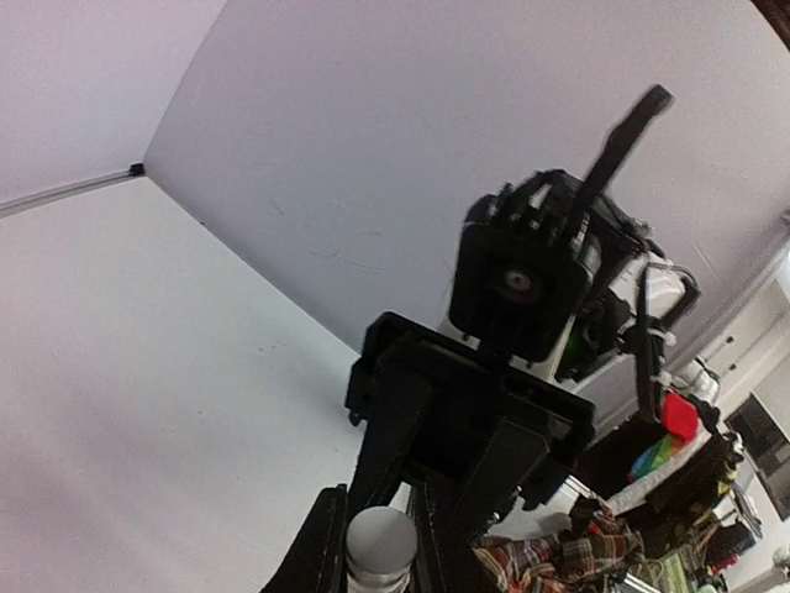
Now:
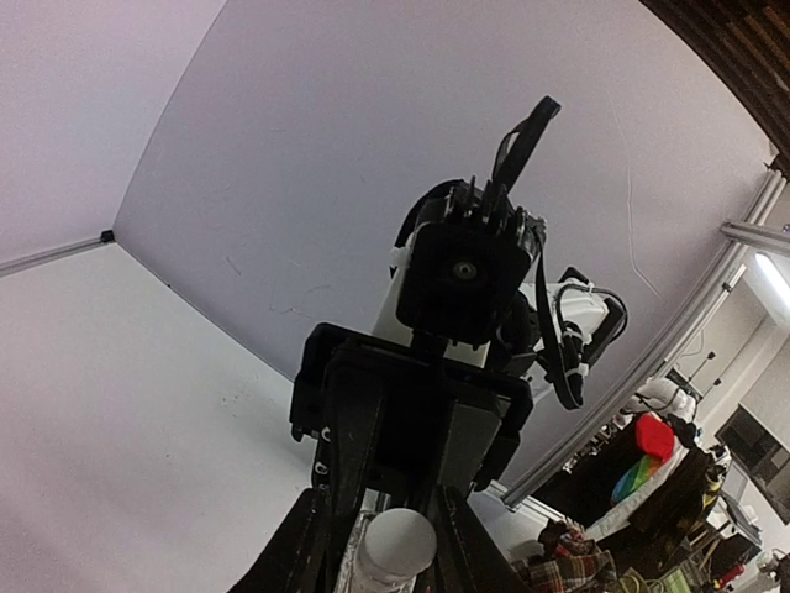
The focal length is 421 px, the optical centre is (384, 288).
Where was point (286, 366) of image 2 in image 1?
[328, 315]
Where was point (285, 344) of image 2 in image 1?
[328, 291]
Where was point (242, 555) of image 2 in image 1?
[279, 525]
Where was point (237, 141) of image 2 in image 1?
[287, 72]
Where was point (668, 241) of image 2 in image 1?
[730, 221]
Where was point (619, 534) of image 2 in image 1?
[634, 511]
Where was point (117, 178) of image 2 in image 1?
[151, 108]
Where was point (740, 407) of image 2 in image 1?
[751, 395]
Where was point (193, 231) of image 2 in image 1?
[232, 167]
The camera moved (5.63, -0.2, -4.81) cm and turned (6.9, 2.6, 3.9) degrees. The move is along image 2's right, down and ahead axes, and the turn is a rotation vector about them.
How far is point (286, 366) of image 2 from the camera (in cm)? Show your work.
Match in image 1: (328, 315)
Lens distortion: small
With the camera's turn undone = (328, 315) rotated by (-6.9, -2.6, -3.9) degrees = (311, 371)
Shift in x = 311 - 286 = 25 px
Pixels from centre = 311 - 384 = -73 px
Depth = (focal length * move right - pixels from centre * move ahead) / shift = (421 * 5.63 - (-73) * (-4.81)) / 25 = (2370.23 - 351.13) / 25 = 2019.1 / 25 = 80.8 cm
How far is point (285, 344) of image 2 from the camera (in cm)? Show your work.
Match in image 1: (328, 291)
Lens distortion: small
With the camera's turn undone = (328, 291) rotated by (-6.9, -2.6, -3.9) degrees = (310, 347)
Shift in x = 310 - 285 = 25 px
Pixels from centre = 310 - 384 = -74 px
Depth = (focal length * move right - pixels from centre * move ahead) / shift = (421 * 5.63 - (-74) * (-4.81)) / 25 = (2370.23 - 355.94) / 25 = 2014.29 / 25 = 80.6 cm
